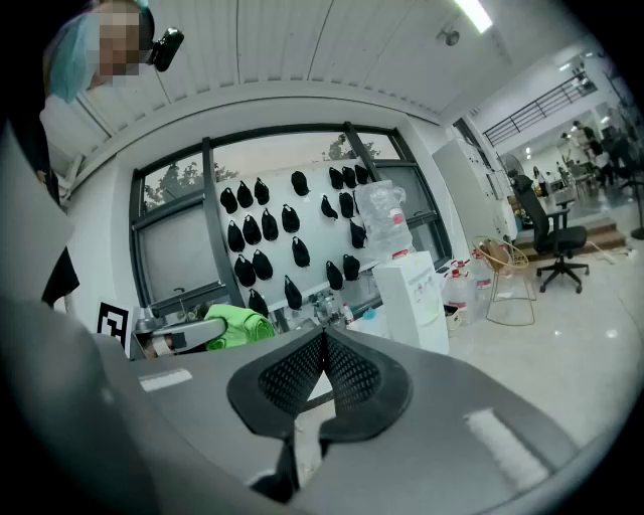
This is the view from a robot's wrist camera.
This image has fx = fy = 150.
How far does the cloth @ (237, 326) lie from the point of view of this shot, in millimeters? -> The range from the camera to the cloth @ (237, 326) is 185 mm.
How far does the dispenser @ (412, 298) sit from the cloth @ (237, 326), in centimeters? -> The straight-line distance between the cloth @ (237, 326) and the dispenser @ (412, 298) is 84.8 cm.
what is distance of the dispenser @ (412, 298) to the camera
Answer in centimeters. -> The distance between the lens and the dispenser @ (412, 298) is 76.1 cm.
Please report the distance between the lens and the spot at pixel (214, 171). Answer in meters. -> The camera sees the spot at pixel (214, 171) at a depth of 1.191 m.
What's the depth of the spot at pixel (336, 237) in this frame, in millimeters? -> The estimated depth of the spot at pixel (336, 237) from the camera is 1422 mm.
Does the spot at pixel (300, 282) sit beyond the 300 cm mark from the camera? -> Nope.
